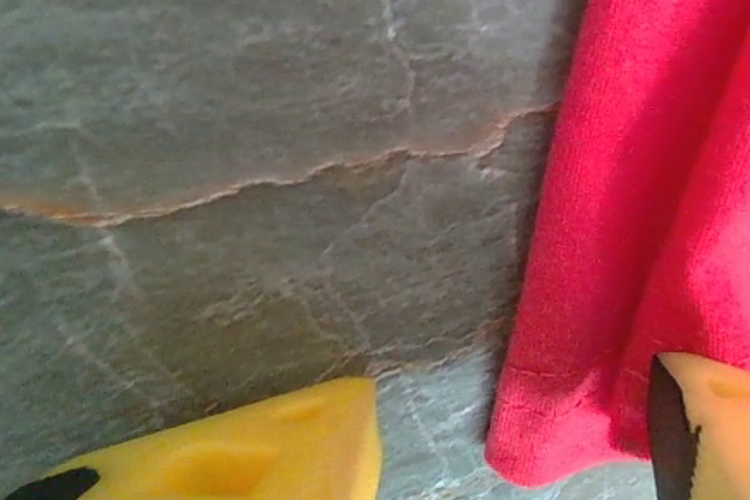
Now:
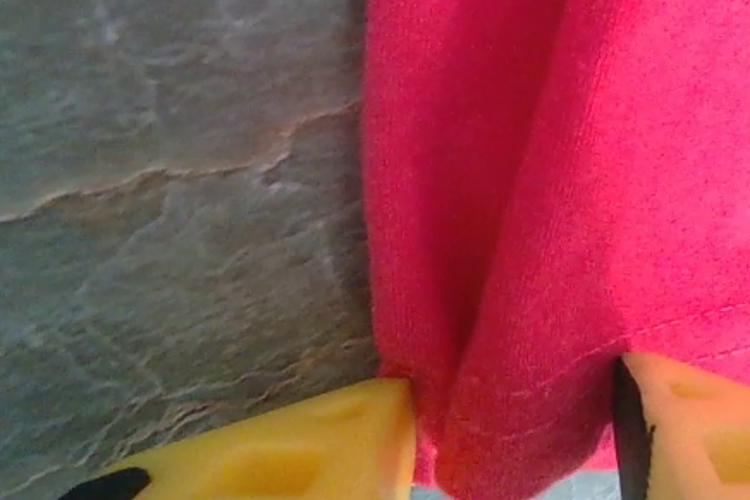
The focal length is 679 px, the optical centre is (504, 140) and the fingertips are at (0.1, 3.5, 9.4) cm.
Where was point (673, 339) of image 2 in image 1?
out of view
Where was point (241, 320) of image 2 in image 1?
[440, 288]
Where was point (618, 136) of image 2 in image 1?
out of view
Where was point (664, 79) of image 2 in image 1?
out of view
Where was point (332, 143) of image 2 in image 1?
[535, 136]
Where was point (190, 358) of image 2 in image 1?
[394, 319]
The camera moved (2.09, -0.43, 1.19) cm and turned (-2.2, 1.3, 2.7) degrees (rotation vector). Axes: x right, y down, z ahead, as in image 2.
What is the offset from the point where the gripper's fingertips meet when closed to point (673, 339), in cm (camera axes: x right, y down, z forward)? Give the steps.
Same point in image 1: out of view, so can't triangulate
Estimated depth: about 10.1 cm
Right of the camera = (x - centre x) * depth / focal length = (673 - 504) * 10.1 / 679 = 2.5 cm
Down from the camera = (y - centre y) * depth / focal length = (339 - 140) * 10.1 / 679 = 3.0 cm
From the fingertips = (right, down, depth) - fingertips = (2.5, 3.0, 10.1) - (0.1, 3.5, 9.4) = (2.4, -0.5, 0.7) cm
Between the fingers? maybe
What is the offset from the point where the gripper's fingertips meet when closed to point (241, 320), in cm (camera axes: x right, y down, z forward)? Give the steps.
Same point in image 1: (440, 288)
Lens distortion: small
Without the rotation = (440, 288) rotated by (2.2, -1.3, -2.7) degrees = (431, 264)
Shift in x = 431 - 241 = 190 px
Pixels from centre = 431 - 504 = -73 px
Depth = (focal length * move right - pixels from centre * move ahead) / shift = (679 * 2.09 - (-73) * 1.19) / 190 = (1419.11 - (-86.87)) / 190 = 1505.98 / 190 = 7.9 cm
Right of the camera = (x - centre x) * depth / focal length = (241 - 504) * 7.9 / 679 = -3.1 cm
Down from the camera = (y - centre y) * depth / focal length = (320 - 140) * 7.9 / 679 = 2.1 cm
From the fingertips = (right, down, depth) - fingertips = (-3.1, 2.1, 7.9) - (0.1, 3.5, 9.4) = (-3.2, -1.4, -1.5) cm
Between the fingers? no
